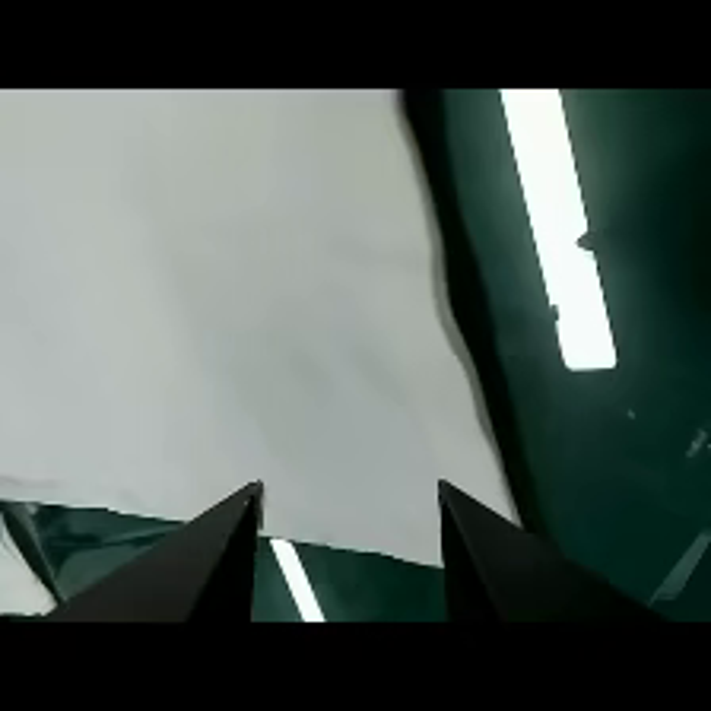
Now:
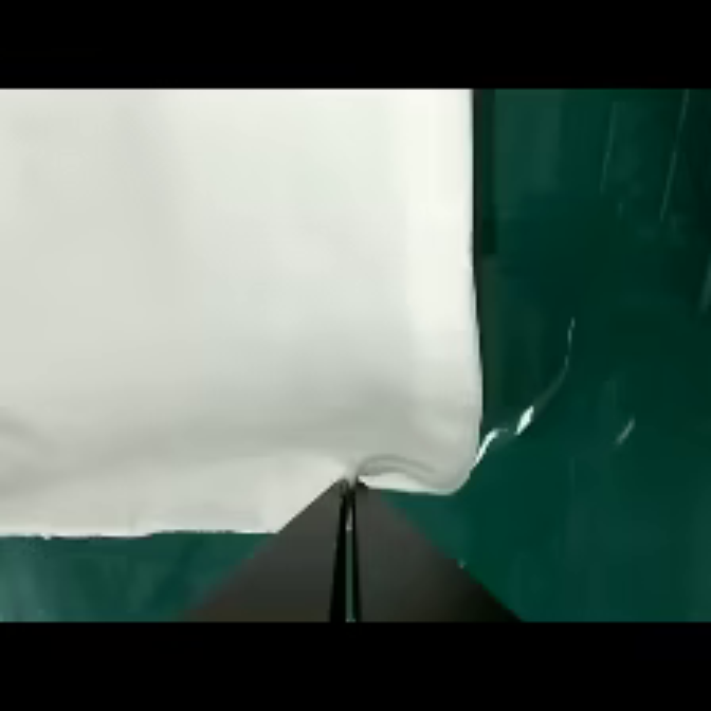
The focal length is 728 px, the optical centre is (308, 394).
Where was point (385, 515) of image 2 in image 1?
on the gripper
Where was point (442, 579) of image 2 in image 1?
on the gripper
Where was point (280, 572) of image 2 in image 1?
on the gripper
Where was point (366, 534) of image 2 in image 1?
on the gripper
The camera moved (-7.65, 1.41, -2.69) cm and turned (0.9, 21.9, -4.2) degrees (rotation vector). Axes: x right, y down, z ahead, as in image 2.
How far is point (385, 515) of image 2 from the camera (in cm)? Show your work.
Same point in image 1: it moves with the camera, so can't triangulate
Depth ≈ 14.6 cm
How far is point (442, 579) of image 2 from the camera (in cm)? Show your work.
Same point in image 1: it moves with the camera, so can't triangulate
Depth ≈ 11.7 cm
